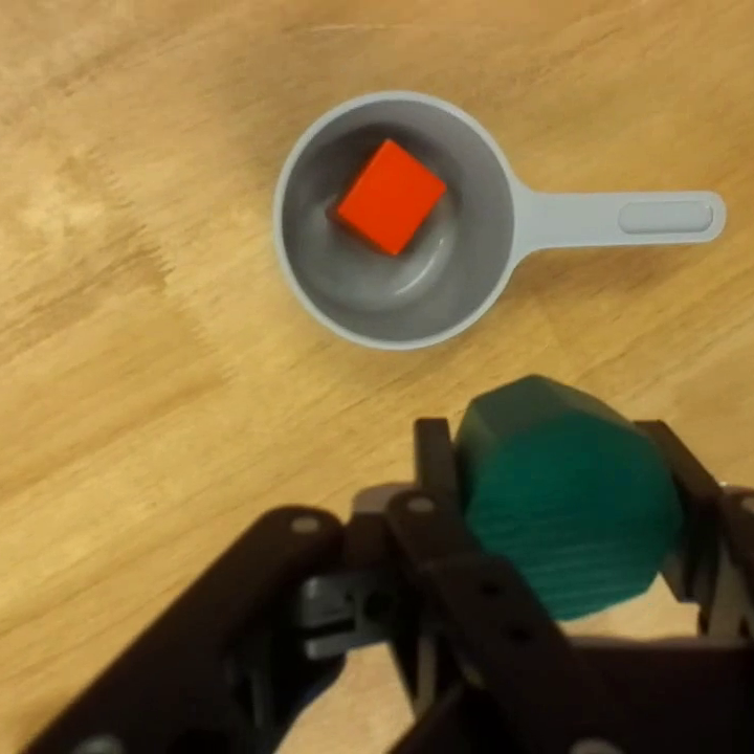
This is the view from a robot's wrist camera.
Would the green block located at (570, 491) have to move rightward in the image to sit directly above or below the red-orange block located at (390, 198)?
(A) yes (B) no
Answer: B
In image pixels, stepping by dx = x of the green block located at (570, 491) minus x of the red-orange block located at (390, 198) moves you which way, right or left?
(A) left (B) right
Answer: B
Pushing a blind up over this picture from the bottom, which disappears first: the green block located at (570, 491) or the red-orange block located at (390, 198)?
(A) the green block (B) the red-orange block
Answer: A
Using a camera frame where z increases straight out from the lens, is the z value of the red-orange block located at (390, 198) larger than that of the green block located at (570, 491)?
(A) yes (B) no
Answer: A
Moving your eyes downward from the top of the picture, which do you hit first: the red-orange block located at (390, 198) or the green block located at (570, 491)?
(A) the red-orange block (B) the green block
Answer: A
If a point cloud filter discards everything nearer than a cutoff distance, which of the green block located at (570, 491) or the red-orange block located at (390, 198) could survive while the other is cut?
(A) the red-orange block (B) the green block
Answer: A
